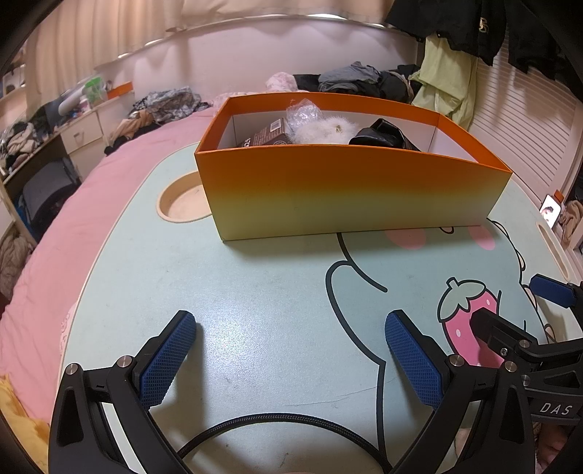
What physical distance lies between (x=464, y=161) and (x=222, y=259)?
16.9 centimetres

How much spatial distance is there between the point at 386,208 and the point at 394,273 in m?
0.042

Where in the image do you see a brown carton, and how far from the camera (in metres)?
[267, 136], 0.168 metres

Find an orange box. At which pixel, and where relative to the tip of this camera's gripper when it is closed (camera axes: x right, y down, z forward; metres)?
[346,190], offset (0.031, -0.067, -0.011)

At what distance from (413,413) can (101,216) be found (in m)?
0.730

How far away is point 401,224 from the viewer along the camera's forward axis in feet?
0.488

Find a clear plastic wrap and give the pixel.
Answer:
[304, 111]

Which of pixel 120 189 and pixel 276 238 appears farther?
pixel 120 189

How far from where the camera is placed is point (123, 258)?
138 mm

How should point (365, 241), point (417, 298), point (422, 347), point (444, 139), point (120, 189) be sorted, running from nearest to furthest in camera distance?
1. point (422, 347)
2. point (417, 298)
3. point (365, 241)
4. point (444, 139)
5. point (120, 189)

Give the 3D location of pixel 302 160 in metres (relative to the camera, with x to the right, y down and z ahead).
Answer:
(0.005, -0.042, 0.103)

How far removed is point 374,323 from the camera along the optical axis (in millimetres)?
111

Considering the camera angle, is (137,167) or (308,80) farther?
(308,80)

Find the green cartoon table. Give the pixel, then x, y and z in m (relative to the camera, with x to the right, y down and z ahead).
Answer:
(254,284), at (-0.021, 0.021, 0.126)

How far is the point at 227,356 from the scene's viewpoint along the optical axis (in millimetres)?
100

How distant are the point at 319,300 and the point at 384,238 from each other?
6.8cm

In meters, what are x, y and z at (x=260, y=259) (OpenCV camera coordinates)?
(-0.019, 0.006, 0.138)

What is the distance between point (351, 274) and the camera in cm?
13.1

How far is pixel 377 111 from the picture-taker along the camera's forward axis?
0.619ft

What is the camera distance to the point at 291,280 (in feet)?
0.421

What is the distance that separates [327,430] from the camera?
7.7cm
